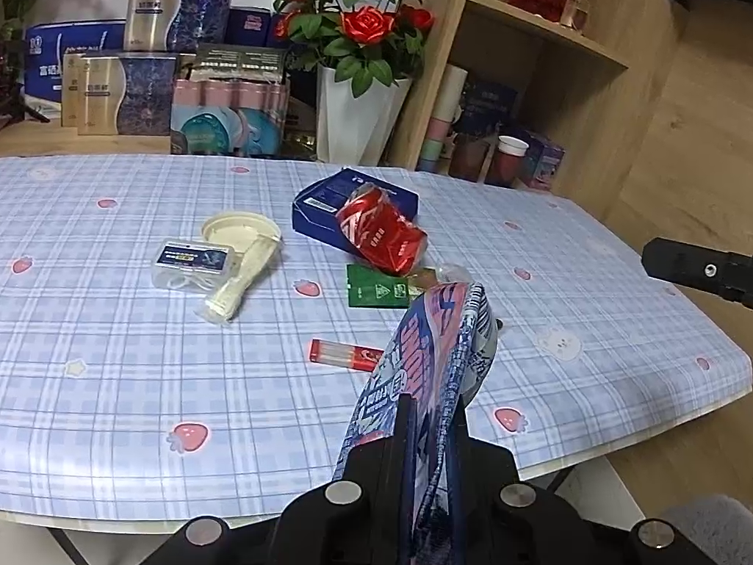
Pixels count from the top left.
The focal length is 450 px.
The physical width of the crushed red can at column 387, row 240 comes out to 0.10 m.
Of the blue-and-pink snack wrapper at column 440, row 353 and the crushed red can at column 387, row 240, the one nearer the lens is the blue-and-pink snack wrapper.
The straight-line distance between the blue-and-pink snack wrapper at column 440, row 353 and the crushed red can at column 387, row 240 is 0.37 m.
